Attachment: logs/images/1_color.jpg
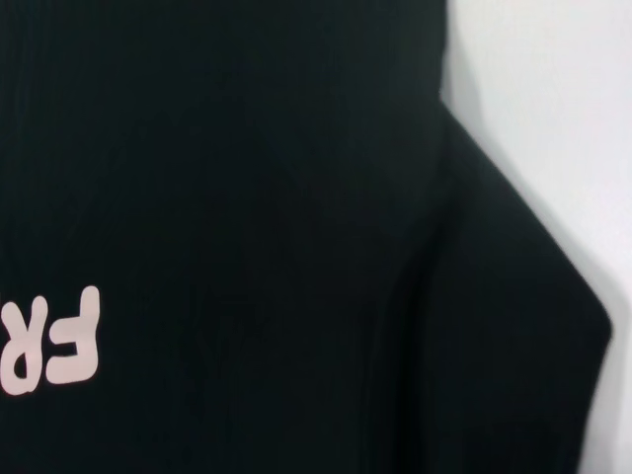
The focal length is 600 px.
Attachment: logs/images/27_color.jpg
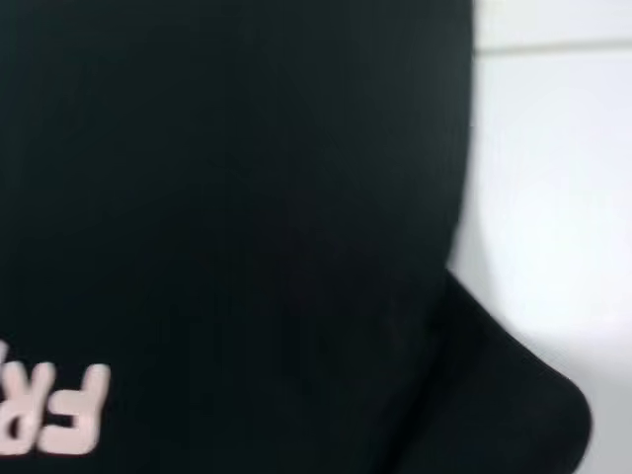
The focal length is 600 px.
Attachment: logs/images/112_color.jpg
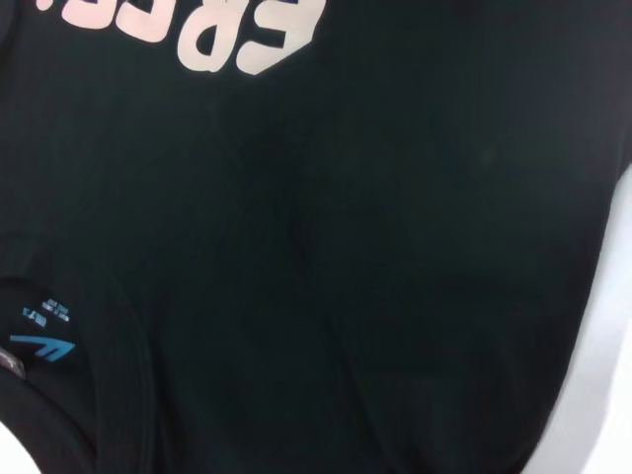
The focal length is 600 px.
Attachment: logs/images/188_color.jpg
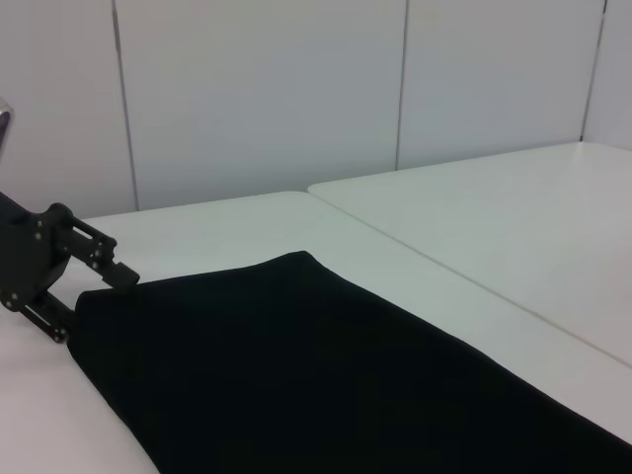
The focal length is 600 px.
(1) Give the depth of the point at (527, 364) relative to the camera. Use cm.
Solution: 41.9
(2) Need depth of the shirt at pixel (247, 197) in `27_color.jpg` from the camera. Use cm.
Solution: 33.7
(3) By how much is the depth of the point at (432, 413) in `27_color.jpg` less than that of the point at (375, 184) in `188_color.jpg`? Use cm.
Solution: 57.9
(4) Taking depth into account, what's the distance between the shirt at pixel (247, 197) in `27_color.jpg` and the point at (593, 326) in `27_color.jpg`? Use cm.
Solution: 18.7
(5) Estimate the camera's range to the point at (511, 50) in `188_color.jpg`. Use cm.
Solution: 92.1
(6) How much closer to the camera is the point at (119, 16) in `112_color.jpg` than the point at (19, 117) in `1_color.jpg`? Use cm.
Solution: 7.4
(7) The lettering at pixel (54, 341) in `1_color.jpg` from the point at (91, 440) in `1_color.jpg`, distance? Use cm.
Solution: 5.7
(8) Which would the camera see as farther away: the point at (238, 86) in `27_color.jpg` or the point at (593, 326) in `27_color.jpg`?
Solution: point at (238, 86) in `27_color.jpg`
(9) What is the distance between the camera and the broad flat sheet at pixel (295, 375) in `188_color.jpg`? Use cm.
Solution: 40.1
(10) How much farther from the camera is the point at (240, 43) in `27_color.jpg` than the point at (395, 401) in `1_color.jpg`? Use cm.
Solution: 16.3
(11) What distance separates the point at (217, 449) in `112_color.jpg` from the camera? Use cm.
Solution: 23.2
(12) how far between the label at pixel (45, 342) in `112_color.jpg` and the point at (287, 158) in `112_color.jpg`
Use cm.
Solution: 14.2
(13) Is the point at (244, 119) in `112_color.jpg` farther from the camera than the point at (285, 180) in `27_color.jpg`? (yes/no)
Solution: No
